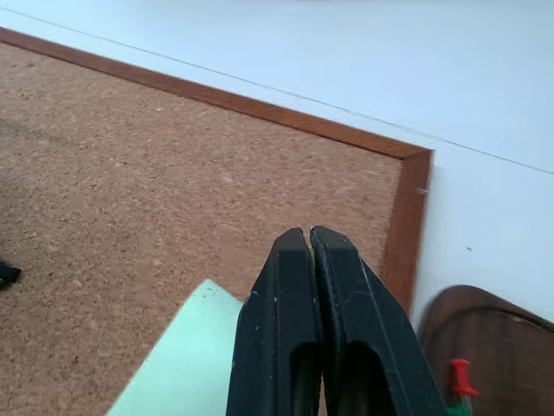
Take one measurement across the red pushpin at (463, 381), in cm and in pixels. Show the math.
Real size ≈ 1.4 cm
Edge pixels: (462, 359), (465, 395)
Size in the image = √((465 − 462)² + (395 − 359)²) = 36 px
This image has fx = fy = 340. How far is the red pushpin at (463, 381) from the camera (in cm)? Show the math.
Distance from the camera = focal length × real size ÷ size in the image = 340 × 1.4 ÷ 36 = 13.2 cm
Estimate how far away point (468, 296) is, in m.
0.161
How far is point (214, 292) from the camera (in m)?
0.155
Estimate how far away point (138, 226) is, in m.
0.175
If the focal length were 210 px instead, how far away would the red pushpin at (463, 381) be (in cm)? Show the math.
Distance from the camera = focal length × real size ÷ size in the image = 210 × 1.4 ÷ 36 = 8.2 cm
